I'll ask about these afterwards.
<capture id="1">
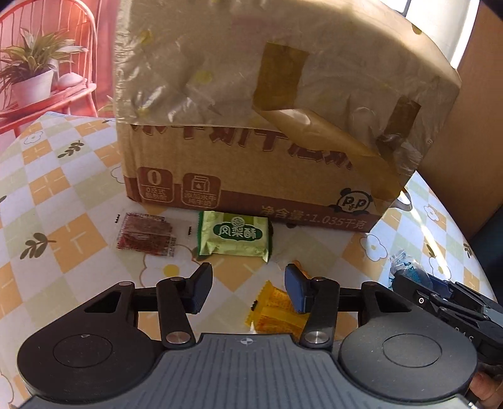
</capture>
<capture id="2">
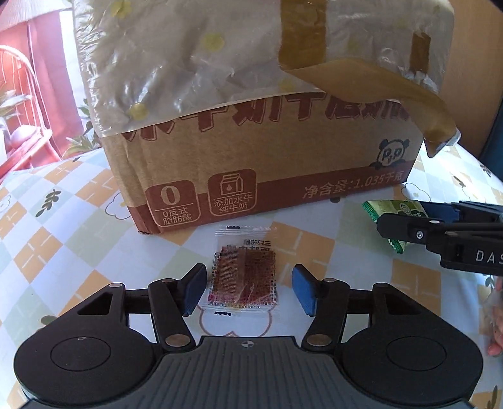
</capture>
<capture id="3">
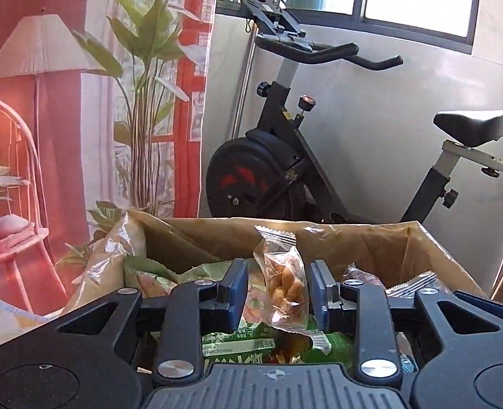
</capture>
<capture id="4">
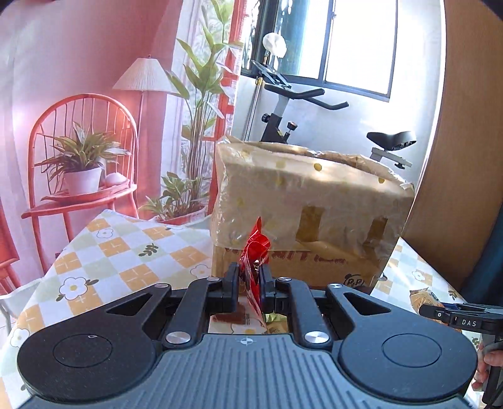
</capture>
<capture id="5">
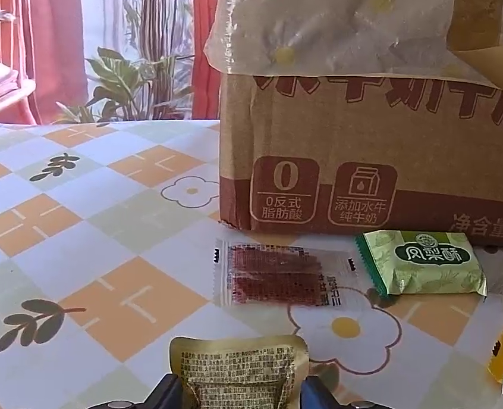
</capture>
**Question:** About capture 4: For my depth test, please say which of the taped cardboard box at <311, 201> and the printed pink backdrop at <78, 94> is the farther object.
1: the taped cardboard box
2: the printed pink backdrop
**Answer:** 2

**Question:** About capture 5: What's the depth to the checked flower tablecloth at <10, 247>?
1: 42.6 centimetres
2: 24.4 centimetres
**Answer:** 2

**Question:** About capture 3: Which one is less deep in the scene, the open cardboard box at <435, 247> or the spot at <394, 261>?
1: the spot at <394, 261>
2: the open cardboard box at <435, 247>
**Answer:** 2

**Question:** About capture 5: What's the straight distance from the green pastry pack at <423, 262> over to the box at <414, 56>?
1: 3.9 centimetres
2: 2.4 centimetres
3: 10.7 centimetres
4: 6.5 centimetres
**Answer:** 3

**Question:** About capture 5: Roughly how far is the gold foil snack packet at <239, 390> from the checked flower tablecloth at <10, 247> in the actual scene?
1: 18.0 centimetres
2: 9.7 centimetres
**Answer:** 1

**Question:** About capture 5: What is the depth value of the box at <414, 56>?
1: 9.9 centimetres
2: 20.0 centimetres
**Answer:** 2

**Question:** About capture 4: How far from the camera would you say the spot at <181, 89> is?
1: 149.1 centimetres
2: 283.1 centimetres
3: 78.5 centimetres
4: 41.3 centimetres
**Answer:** 3

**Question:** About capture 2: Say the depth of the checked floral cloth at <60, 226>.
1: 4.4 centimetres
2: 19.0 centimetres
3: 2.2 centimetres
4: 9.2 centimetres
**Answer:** 2

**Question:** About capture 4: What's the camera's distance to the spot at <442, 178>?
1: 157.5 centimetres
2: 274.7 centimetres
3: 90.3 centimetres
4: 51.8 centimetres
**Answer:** 4

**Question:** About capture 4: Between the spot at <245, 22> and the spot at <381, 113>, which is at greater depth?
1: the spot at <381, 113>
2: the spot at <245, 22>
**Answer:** 1

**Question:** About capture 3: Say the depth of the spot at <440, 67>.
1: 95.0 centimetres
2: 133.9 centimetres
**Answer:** 1

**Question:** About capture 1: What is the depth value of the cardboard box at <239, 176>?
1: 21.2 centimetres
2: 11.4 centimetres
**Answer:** 1

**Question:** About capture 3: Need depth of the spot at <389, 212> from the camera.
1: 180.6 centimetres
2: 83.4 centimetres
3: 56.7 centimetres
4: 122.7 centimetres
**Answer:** 4

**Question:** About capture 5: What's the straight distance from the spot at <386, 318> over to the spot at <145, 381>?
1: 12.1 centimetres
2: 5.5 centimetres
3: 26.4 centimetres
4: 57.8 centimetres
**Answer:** 1

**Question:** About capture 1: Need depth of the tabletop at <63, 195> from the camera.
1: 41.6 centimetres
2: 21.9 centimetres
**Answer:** 2

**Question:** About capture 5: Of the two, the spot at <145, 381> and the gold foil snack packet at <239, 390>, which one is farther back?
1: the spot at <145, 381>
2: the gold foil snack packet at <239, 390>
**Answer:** 1

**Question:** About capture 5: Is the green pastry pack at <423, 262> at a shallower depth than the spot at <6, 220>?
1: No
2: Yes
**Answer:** 2

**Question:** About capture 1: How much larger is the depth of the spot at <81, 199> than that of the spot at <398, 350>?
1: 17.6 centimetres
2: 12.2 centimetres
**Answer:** 1

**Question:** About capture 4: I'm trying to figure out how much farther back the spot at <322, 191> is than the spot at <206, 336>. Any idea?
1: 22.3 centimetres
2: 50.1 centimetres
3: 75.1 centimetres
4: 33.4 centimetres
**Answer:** 1

